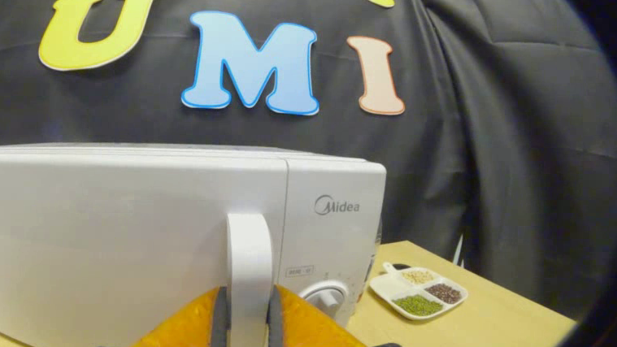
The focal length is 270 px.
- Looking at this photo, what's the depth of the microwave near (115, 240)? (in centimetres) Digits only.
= 12.2
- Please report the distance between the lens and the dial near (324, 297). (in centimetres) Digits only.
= 16.7
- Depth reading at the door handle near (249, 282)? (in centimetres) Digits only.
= 11.9
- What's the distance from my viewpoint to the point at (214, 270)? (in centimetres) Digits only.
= 14.2
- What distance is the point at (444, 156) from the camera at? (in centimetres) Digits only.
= 86.7
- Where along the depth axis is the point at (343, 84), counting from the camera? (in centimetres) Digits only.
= 72.6
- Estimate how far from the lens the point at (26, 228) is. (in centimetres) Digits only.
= 9.5
